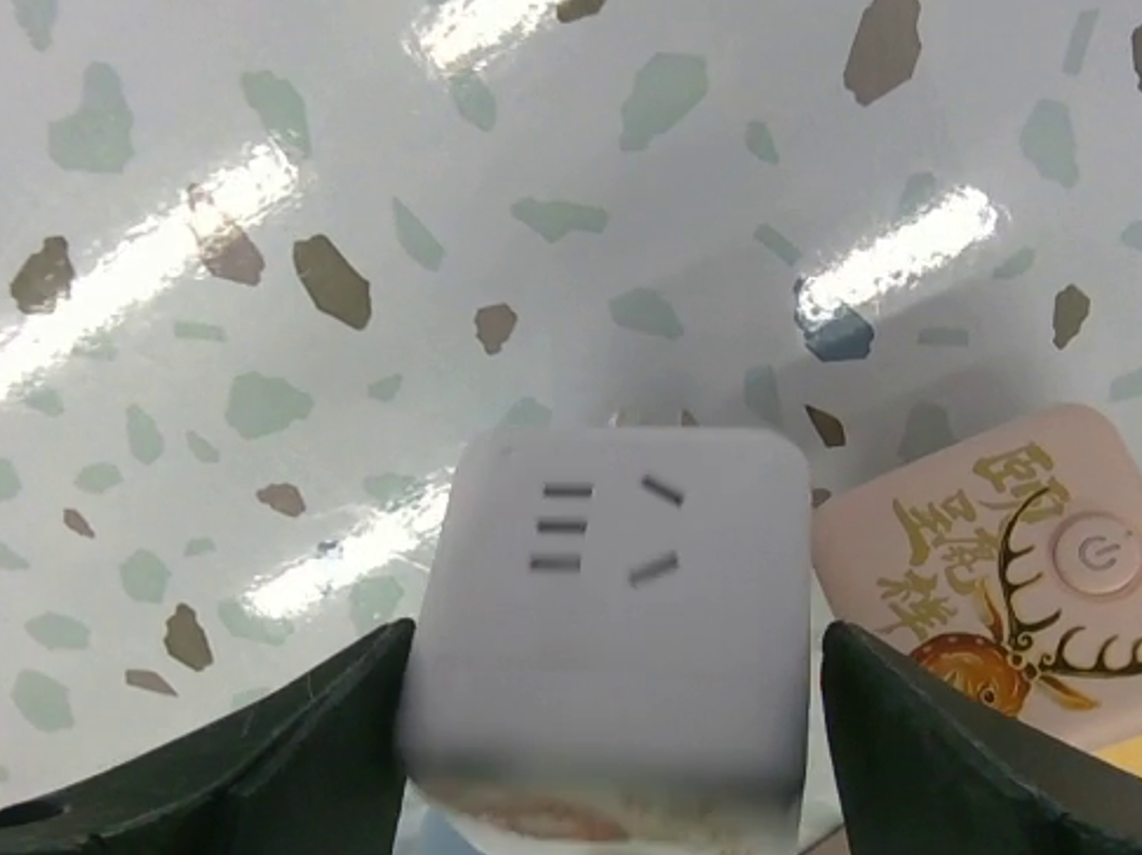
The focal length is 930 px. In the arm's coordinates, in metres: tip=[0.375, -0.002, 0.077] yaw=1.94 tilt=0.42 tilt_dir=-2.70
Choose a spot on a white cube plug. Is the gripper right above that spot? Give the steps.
White cube plug: pixel (614, 628)
Spot straight below the gripper: (618, 647)
Gap right in the image: about 0.000 m
Gap up in the image: about 0.014 m
Image right, in the arm's axes = (cos(yaw), sin(yaw)) = (cos(1.94), sin(1.94)) = (-0.361, 0.933)
Image up, in the arm's axes = (-sin(yaw), cos(yaw)) = (-0.933, -0.361)
Move = gap right * image right + gap up * image up = 0.000 * (-0.361, 0.933) + 0.014 * (-0.933, -0.361) = (-0.013, -0.005) m
Target = tip + move = (0.375, -0.002) + (-0.013, -0.005) = (0.362, -0.007) m
Distance to move = sqrt((-0.013)^2 + (-0.005)^2) = 0.014 m
Lined up (within 0.02 m)? 0.014 < 0.02, so yes
